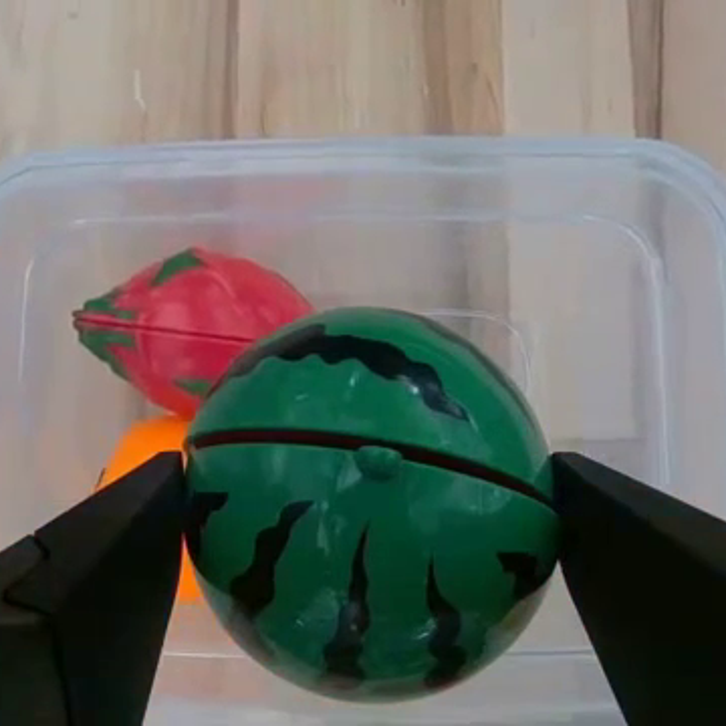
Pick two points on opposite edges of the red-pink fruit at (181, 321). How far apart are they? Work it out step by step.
True span ≈ 4.7 cm
Edge pixels: (120, 375), (252, 260)
Span in the image = sqrt((252 - 120)^2 + (375 - 260)^2) = 175 px
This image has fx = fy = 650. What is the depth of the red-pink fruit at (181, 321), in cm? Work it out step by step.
Distance = focal length * true span / span in the image = 650 * 4.7 / 175 = 17.5 cm
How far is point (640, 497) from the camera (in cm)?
8.8
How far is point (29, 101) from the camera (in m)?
0.234
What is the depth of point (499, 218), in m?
0.223
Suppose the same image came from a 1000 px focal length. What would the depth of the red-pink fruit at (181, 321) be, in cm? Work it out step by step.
Distance = focal length * true span / span in the image = 1000 * 4.7 / 175 = 26.9 cm
